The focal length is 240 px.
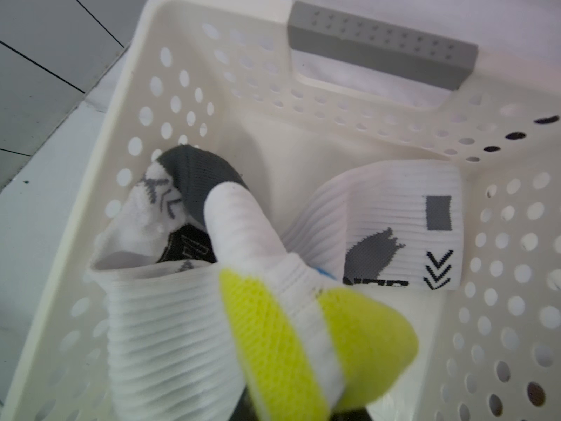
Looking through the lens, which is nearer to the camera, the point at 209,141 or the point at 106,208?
the point at 106,208

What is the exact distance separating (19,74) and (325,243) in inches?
11.02

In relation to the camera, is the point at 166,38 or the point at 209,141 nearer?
the point at 166,38

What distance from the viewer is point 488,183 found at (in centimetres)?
13.9

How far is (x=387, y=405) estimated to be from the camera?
0.153 m

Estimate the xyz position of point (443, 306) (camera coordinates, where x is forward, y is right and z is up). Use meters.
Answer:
(0.152, 0.109, -0.060)

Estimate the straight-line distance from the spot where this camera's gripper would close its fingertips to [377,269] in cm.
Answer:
7.8

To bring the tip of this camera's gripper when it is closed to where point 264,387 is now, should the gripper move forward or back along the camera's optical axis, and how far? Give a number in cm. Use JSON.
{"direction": "back", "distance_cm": 3.6}

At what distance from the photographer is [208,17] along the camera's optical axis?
11.0 centimetres

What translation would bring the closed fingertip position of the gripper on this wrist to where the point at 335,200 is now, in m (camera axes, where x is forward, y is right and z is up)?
(0.036, 0.026, 0.056)

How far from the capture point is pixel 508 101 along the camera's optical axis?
0.311 feet

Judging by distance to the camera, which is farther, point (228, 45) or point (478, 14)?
point (478, 14)

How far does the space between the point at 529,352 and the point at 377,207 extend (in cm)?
9.0

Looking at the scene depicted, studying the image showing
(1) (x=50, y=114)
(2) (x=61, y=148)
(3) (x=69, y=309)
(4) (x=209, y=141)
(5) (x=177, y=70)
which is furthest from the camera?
(1) (x=50, y=114)

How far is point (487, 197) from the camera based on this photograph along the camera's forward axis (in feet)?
0.453

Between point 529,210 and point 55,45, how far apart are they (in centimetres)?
35.4

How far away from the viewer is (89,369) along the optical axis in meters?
0.121

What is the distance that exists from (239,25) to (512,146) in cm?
14.6

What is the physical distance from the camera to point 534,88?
87 mm

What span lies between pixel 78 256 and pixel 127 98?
6.6 cm

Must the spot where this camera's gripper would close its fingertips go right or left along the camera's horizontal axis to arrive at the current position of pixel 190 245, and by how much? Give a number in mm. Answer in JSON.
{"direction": "left", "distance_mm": 56}

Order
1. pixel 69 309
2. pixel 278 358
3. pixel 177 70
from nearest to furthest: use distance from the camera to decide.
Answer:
pixel 278 358
pixel 69 309
pixel 177 70

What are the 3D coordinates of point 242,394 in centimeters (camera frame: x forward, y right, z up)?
(6.4, -1.0, -4.6)

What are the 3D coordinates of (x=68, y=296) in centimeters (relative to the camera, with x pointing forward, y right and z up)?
(10.2, -8.7, -3.3)

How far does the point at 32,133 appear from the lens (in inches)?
8.99

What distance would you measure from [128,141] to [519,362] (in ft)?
0.653

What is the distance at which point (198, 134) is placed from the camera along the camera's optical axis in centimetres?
15.5
